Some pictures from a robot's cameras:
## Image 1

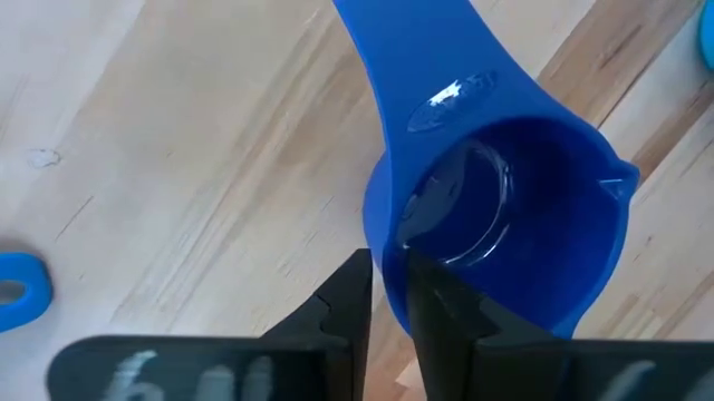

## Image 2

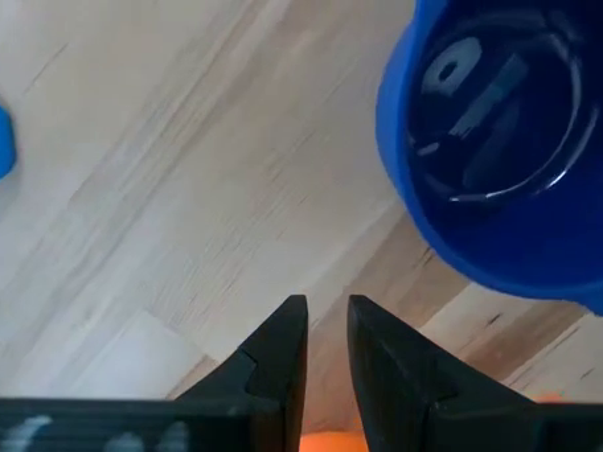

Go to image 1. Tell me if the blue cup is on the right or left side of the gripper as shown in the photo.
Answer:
right
